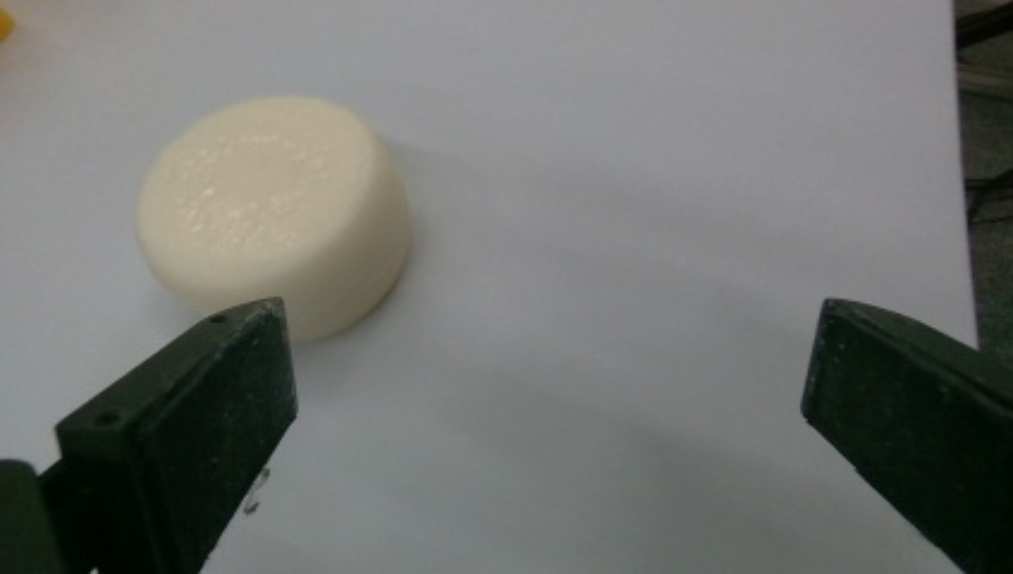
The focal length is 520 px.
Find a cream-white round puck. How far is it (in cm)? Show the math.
Pixel: (273, 209)
Opposite edges: (150, 172), (406, 249)
Size in the image = sqrt((406 - 150)^2 + (249 - 172)^2) = 267 px
Actual size ≈ 6.4 cm
Distance from the camera = focal length * actual size / size in the image = 520 * 6.4 / 267 = 12.5 cm
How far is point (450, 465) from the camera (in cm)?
12.4
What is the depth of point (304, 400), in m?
0.134
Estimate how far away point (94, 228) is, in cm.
16.5
